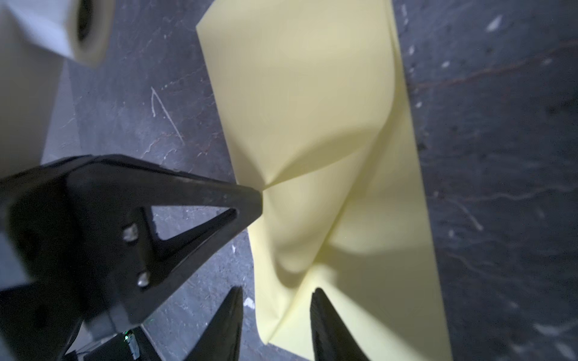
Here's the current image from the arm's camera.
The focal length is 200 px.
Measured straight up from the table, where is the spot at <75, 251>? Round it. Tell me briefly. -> It's 8 centimetres up.
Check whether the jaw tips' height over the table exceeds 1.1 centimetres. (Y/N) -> Y.
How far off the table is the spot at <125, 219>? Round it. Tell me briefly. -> Its height is 7 centimetres.
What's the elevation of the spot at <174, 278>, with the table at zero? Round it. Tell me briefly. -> Its height is 5 centimetres.
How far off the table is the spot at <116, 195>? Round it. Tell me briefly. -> It's 7 centimetres up.
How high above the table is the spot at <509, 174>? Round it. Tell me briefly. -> Its height is 0 centimetres.
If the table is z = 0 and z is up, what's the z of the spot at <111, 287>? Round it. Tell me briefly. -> It's 7 centimetres up.
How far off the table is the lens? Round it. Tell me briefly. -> It's 9 centimetres up.
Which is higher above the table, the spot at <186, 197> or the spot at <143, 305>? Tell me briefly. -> The spot at <143, 305> is higher.
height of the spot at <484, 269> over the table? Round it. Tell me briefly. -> It's 0 centimetres up.
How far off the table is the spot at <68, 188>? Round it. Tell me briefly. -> It's 8 centimetres up.
